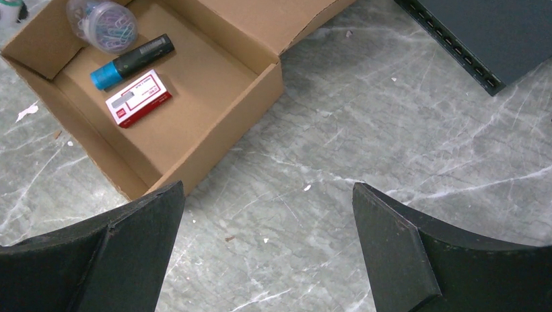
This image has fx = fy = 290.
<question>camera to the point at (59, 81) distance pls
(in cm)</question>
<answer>Its depth is about 37.7 centimeters.</answer>
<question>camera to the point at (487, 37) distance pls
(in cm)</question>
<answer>Its depth is about 29.2 centimeters.</answer>
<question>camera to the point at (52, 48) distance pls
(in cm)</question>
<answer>Its depth is about 35.8 centimeters.</answer>
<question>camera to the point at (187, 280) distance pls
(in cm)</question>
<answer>Its depth is about 29.6 centimeters.</answer>
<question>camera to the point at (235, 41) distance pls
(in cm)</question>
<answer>Its depth is about 31.8 centimeters.</answer>
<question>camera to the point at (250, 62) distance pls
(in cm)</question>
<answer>Its depth is about 33.0 centimeters.</answer>
